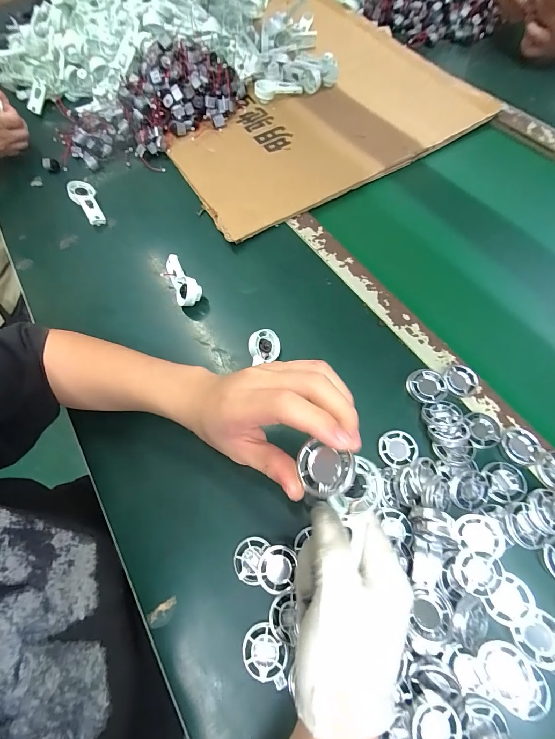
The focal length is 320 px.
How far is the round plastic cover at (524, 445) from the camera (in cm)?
34.2
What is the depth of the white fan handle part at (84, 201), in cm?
54.3
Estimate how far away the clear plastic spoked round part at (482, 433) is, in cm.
35.1
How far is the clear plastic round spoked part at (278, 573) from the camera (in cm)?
30.5
